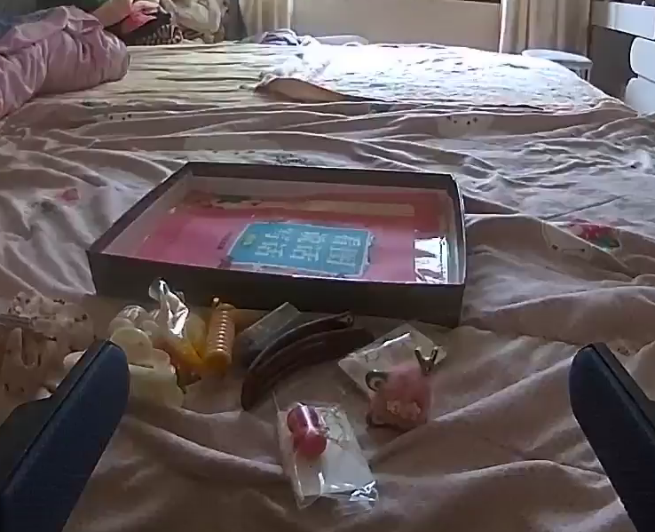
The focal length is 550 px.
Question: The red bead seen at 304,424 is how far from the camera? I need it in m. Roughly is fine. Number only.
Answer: 0.28

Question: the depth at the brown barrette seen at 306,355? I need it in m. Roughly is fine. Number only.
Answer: 0.35

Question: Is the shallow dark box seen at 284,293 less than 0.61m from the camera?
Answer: yep

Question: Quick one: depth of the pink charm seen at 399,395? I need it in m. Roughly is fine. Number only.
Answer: 0.29

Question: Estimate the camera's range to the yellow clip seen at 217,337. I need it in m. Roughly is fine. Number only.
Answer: 0.34

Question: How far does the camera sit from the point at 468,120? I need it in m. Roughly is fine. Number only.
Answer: 0.84

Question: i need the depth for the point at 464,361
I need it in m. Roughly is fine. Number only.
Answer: 0.35

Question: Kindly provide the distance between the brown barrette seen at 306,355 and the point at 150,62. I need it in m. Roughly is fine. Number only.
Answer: 1.54

